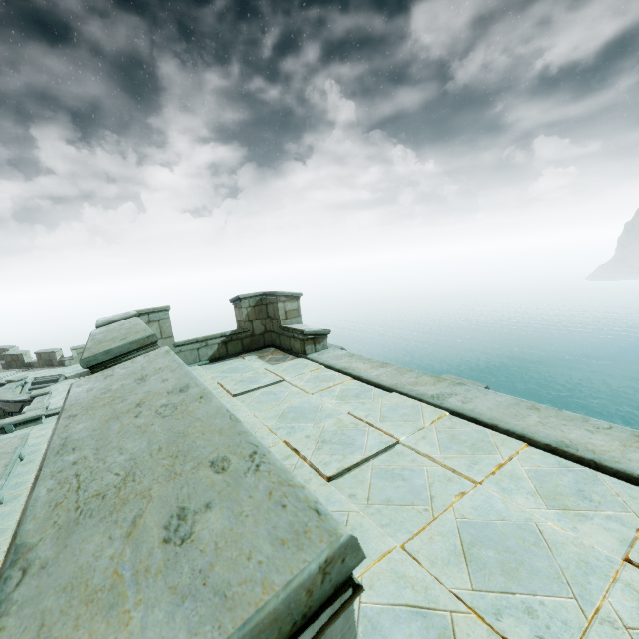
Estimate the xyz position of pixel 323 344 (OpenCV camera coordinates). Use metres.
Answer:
(0.10, 0.55, 6.84)

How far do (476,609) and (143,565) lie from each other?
191 centimetres

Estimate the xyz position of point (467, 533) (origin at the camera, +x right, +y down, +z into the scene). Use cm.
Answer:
(100, 145, 216)

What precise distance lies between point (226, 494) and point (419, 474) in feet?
8.22

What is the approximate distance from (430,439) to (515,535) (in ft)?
3.94

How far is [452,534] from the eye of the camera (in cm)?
216

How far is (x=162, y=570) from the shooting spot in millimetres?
615

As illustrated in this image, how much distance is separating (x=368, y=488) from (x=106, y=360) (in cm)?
260

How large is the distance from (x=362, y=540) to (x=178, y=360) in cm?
172

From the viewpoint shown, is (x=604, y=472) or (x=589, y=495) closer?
(x=589, y=495)

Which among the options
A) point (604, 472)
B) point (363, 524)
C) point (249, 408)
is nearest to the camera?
point (363, 524)

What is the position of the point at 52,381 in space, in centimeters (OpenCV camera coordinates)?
(-2069, 483, 2475)

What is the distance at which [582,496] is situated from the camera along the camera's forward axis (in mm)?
2379

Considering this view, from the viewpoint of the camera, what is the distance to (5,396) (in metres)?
20.8

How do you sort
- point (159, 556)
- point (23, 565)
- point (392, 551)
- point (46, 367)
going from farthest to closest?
point (46, 367), point (392, 551), point (23, 565), point (159, 556)

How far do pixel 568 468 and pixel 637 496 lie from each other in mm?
422

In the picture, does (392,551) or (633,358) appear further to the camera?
(633,358)

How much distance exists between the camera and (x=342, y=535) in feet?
1.93

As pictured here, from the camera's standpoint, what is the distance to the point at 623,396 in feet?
186

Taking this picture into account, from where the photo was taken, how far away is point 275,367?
6.14 m

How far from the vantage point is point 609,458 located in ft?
8.68

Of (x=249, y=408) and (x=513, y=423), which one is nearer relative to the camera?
(x=513, y=423)

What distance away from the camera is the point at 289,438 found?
355cm
